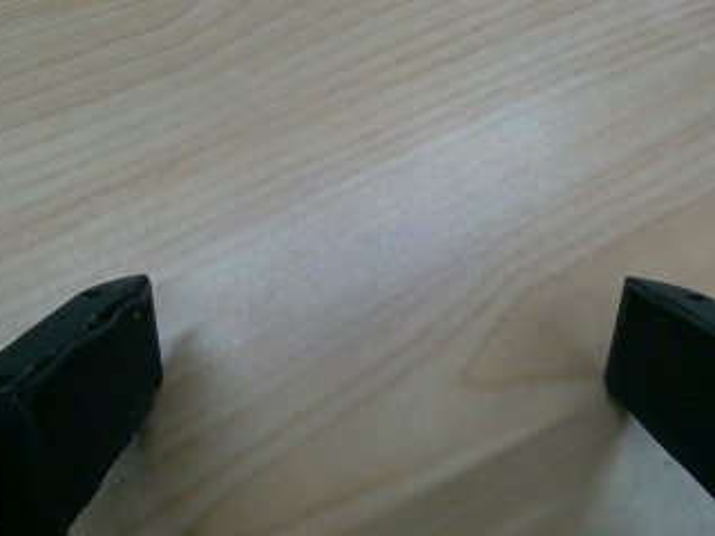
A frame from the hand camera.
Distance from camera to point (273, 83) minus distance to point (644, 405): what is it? 5.0 centimetres
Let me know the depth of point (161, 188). 11.6 centimetres
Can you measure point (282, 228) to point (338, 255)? 1.5 centimetres
